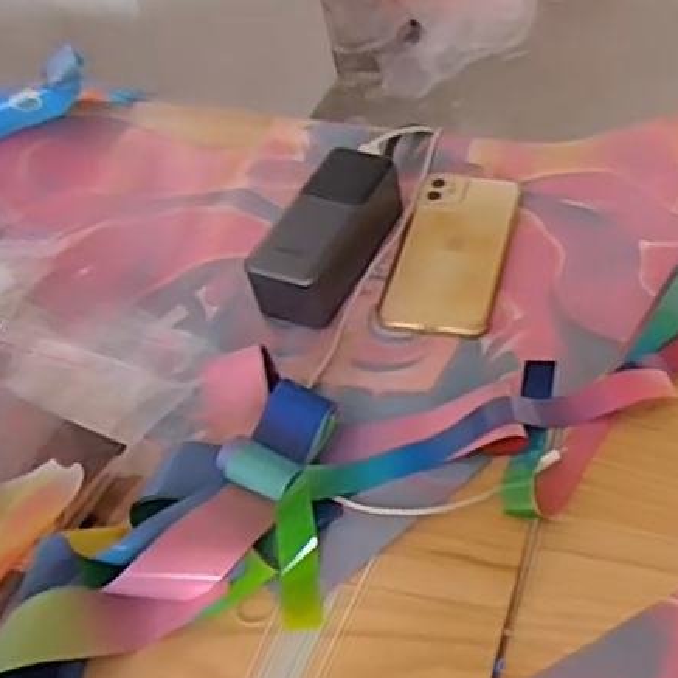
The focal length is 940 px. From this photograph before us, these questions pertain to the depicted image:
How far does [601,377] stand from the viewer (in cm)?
55.4

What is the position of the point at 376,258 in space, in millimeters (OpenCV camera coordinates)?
(29, -57, 660)

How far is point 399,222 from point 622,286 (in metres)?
0.167

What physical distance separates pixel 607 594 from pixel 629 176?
1.097ft

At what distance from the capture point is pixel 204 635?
518mm

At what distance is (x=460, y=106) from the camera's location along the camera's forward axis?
5.296 feet

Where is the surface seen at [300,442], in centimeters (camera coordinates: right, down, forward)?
(-2.0, 6.3, 58.8)

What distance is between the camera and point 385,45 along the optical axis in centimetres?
167.8

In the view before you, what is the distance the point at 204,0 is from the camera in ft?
4.397

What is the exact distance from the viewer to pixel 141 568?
0.507 m

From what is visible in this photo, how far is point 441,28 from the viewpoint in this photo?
1.677 m

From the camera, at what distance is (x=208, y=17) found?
1.360 metres

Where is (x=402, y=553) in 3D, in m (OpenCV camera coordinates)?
(0.038, 0.117, 0.519)

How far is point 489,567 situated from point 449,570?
0.022 metres

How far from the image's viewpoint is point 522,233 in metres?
0.654
